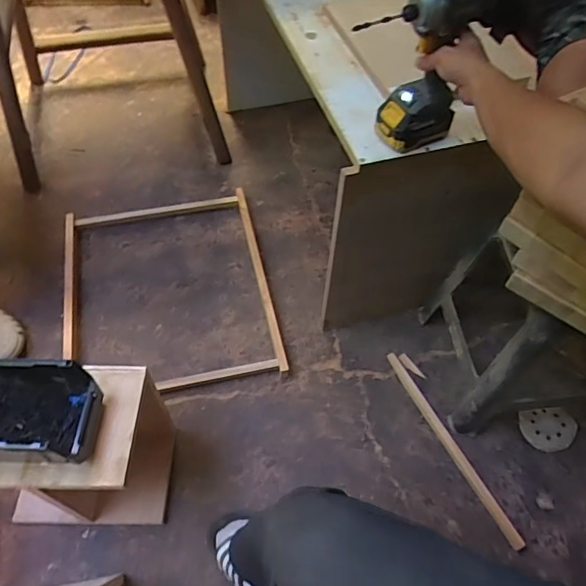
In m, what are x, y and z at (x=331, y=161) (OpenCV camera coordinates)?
(0.141, -0.476, 1.750)

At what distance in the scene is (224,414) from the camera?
3.582 feet

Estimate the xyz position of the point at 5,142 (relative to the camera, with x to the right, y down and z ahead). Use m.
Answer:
(-0.983, -0.513, 1.636)

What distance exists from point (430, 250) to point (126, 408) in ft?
2.430

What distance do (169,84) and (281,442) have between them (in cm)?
153.9

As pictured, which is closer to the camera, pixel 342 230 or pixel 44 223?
pixel 342 230

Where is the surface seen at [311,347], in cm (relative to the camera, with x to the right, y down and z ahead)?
(4.7, 13.9, 122.4)

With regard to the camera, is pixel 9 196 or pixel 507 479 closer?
pixel 507 479

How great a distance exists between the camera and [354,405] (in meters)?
1.129

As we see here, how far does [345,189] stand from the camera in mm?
863

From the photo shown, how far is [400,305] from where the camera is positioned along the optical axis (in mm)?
1259

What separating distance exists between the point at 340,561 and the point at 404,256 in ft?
2.550

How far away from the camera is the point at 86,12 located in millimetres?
2162

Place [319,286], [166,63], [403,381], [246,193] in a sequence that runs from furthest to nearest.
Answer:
[166,63], [246,193], [319,286], [403,381]

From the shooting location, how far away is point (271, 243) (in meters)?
1.421

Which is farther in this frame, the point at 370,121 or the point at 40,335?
the point at 40,335

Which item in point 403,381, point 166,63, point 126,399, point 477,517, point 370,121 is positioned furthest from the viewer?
point 166,63

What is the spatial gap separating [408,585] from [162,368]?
852mm

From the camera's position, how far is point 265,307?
1258 mm

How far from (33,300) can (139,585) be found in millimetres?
764

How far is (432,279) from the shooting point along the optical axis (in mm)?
1211

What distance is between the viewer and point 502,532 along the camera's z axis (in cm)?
98.8

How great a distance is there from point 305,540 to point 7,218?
1.404m
